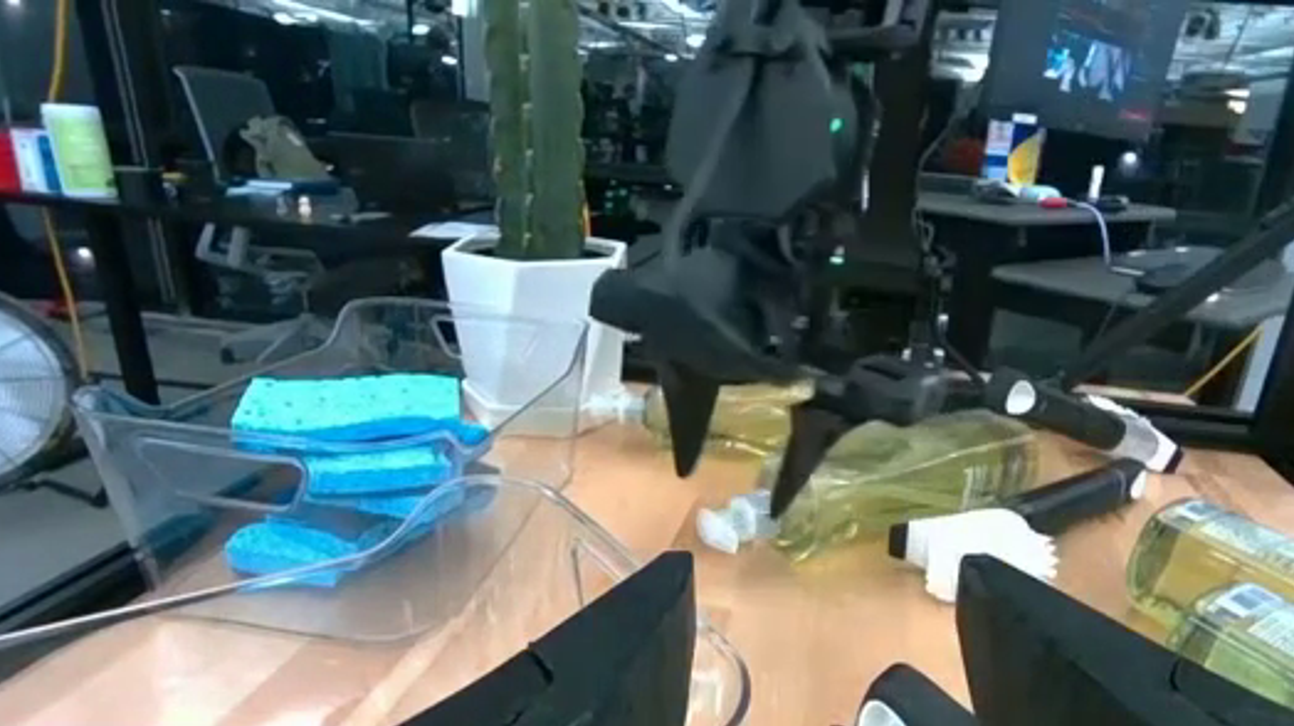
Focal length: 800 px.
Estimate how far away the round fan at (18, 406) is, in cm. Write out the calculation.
Physical size ≈ 40.1 cm
Edge pixels: (18, 302), (18, 480)
Apparent size = 480 − 302 = 178 px
Distance from the camera = focal length × physical size ÷ apparent size = 800 × 40.1 ÷ 178 = 180.2 cm
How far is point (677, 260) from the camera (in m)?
0.336
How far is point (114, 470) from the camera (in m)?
0.345
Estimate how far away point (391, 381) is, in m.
0.439
